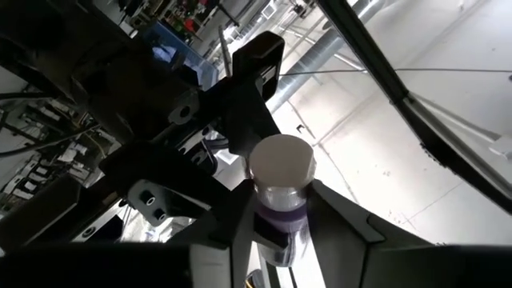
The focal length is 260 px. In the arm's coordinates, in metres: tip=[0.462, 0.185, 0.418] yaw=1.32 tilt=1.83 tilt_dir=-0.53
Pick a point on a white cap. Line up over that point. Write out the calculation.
White cap: at (282, 163)
Spot straight below the gripper: (281, 189)
Offset right in the image ~ 0.009 m
Offset up in the image ~ -0.003 m
Image right, in the arm's axes = (cos(yaw), sin(yaw)) = (cos(1.32), sin(1.32)) = (0.248, 0.969)
Image up, in the arm's axes = (-sin(yaw), cos(yaw)) = (-0.969, 0.248)
Move = offset right * image right + offset up * image up = 0.009 * (0.248, 0.969) + (-0.003) * (-0.969, 0.248) = (0.005, 0.008) m
New position = tip + move = (0.462, 0.185) + (0.005, 0.008) = (0.467, 0.193) m
Distance to move = sqrt(0.005**2 + 0.008**2) = 0.009 m
Lined up already (within 0.02 m)? 0.009 < 0.02, so yes
